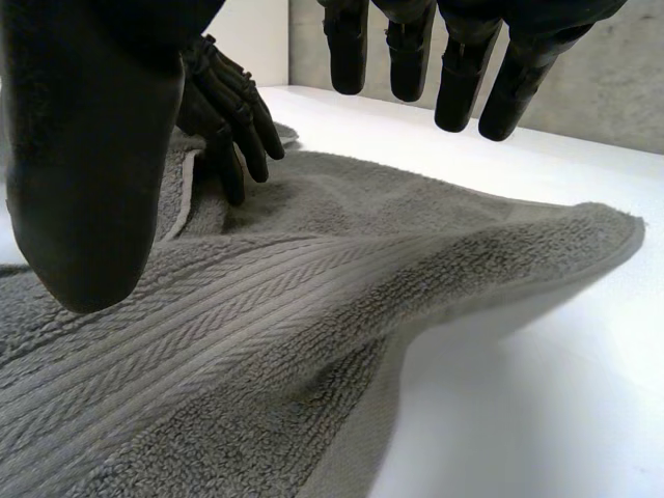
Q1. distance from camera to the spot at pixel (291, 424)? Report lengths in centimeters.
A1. 15.2 cm

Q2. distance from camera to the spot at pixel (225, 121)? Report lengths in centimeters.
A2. 24.1 cm

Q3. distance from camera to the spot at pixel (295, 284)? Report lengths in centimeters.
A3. 15.7 cm

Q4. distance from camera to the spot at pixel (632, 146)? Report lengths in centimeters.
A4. 59.1 cm

